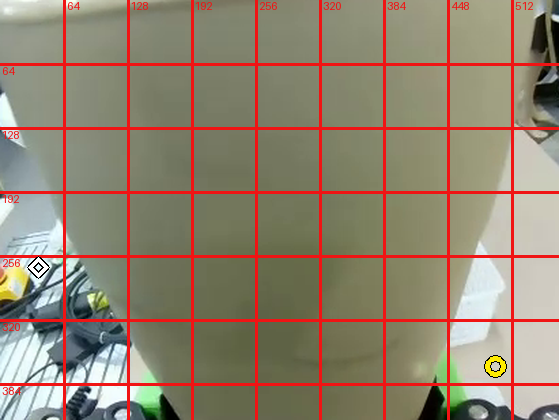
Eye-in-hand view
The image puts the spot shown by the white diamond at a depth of 90.2 centimeters.
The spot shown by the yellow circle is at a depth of 40.8 centimeters.
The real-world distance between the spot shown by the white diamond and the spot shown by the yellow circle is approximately 83.5 centimeters.
